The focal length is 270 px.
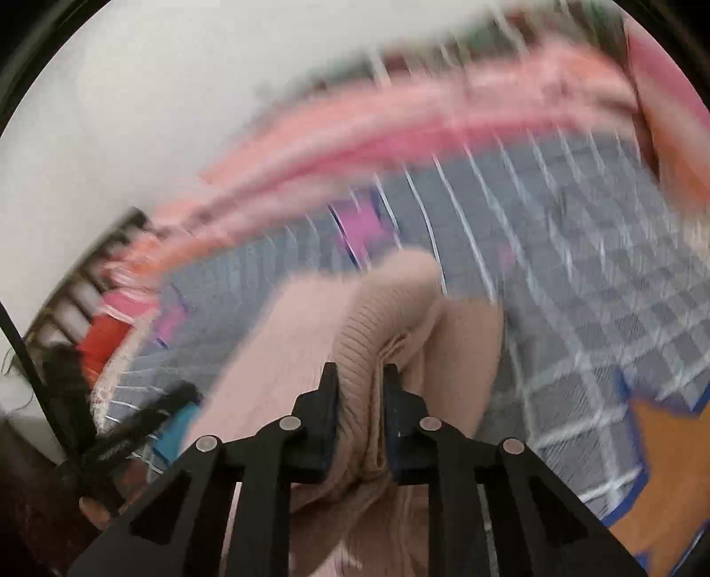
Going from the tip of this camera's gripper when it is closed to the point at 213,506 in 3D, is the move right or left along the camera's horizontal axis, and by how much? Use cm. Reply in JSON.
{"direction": "left", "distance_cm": 4.0}

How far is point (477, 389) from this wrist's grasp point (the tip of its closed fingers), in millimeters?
71

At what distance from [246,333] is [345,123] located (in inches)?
13.09

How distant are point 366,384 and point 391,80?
49.0 cm

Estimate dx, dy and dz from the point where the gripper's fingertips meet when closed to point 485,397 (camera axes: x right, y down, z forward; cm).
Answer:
(7.3, 1.9, 1.3)

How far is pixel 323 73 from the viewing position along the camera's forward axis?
1.361 ft

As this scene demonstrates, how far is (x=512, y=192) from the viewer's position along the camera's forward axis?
267 mm

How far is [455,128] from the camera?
0.290 m

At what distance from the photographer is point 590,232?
0.617 feet

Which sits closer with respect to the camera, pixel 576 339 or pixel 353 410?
pixel 353 410

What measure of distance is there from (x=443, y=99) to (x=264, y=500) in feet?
1.400

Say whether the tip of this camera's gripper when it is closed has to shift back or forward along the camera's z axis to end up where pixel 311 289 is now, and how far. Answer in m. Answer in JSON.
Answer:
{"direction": "forward", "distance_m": 0.136}

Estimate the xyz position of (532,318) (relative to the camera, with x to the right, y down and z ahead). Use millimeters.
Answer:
(125, 12, 172)

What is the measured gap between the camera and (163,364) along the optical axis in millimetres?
386

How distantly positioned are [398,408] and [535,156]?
12.96 inches

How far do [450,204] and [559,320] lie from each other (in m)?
0.200

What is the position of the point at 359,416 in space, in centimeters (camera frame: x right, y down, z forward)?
(0.0, 4.2, 9.6)

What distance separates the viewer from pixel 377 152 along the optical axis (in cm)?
33.6

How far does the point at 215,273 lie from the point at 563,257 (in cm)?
55.1

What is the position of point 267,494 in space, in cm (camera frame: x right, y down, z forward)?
(-2.2, 4.6, 5.1)

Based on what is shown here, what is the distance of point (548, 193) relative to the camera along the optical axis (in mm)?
243

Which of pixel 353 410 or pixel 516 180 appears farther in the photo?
pixel 516 180

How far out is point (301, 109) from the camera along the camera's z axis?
0.402 m

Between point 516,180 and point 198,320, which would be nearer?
point 516,180

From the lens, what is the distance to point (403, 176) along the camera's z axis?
33.2cm

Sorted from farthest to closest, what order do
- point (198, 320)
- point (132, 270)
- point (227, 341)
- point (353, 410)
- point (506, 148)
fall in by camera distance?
point (132, 270) → point (198, 320) → point (227, 341) → point (506, 148) → point (353, 410)

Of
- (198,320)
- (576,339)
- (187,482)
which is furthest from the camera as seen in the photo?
(198,320)
